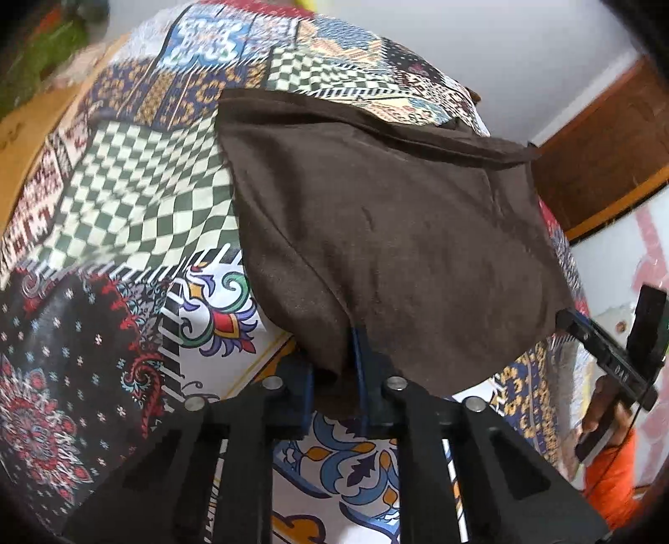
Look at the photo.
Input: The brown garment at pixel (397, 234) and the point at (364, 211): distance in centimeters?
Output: 2.4 cm
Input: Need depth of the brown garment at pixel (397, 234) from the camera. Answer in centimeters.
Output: 14.9 cm
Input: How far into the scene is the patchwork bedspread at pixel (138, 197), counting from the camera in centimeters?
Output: 17.0 cm
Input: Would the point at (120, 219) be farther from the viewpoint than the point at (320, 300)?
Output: Yes
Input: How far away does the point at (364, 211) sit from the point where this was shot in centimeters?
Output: 14.8 cm
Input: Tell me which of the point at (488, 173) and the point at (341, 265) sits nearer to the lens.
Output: The point at (341, 265)
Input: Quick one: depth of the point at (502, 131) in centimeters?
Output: 152.7 cm
